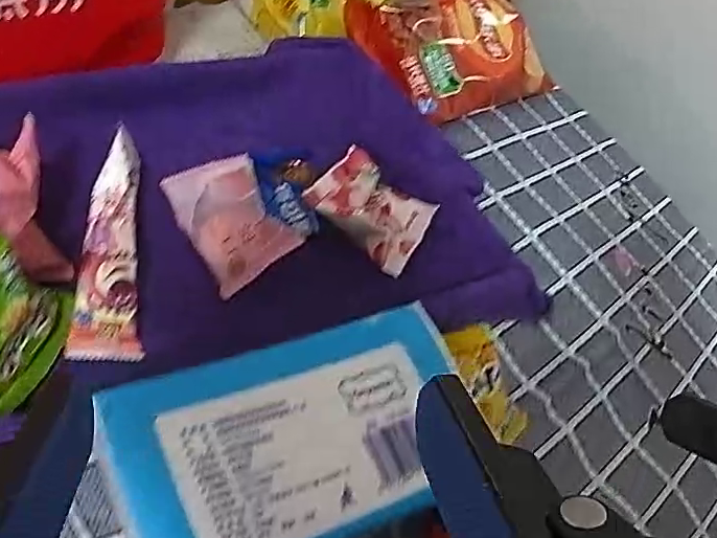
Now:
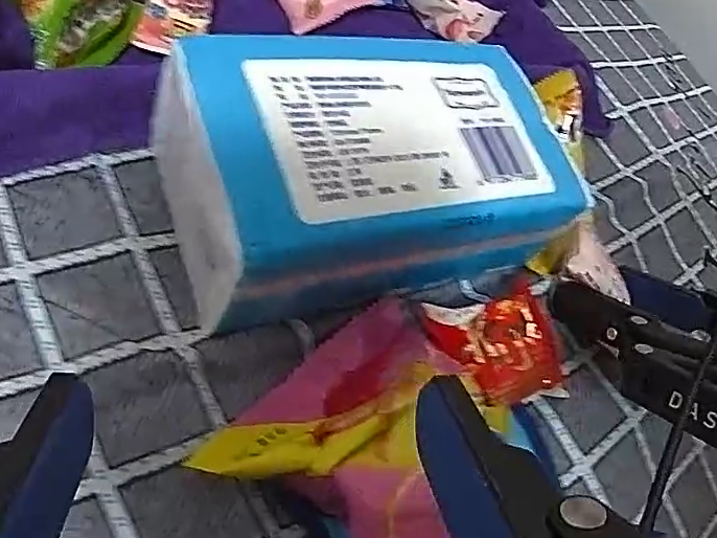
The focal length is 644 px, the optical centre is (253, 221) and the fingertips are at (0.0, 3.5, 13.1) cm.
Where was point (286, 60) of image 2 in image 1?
[196, 403]
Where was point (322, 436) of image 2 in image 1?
out of view
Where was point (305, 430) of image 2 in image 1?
out of view
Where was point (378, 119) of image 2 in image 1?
[281, 451]
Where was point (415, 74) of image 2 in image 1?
[321, 383]
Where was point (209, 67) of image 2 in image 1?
[125, 430]
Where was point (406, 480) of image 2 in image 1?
out of view
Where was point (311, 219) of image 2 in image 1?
out of view
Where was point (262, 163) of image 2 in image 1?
[175, 523]
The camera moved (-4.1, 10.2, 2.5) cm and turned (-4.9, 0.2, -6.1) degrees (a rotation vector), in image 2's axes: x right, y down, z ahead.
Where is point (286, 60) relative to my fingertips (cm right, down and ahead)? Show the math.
Match in image 1: (196, 403)
Lens distortion: small
With the camera's turn undone = (196, 403) rotated by (4.9, -0.2, 6.1) degrees = (179, 338)
Shift in y = 338 - 60 = 278 px
Pixels from centre = 338 - 221 = 117 px
Depth = (focal length · move down - pixels from centre · move ahead) / shift = (644 · 10.2 - 117 · 2.5) / 278 = (6568.8 - 292.5) / 278 = 6276.3 / 278 = 22.6 cm
Right of the camera ≈ 1.2 cm
Down from the camera ≈ -5.8 cm
Offset = (right, down, depth) - fingertips = (1.2, -5.8, 22.6) - (0.0, 3.5, 13.1) = (1.2, -9.3, 9.5) cm
Between the fingers? no
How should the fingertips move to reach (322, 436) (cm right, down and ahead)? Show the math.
Match in image 1: out of view, so can't triangulate
Depth by eye ≈ 17.3 cm
Right of the camera ≈ 1.9 cm
Down from the camera ≈ 6.0 cm
Offset = (right, down, depth) - fingertips = (1.9, 6.0, 17.3) - (0.0, 3.5, 13.1) = (1.9, 2.5, 4.2) cm
Between the fingers? no
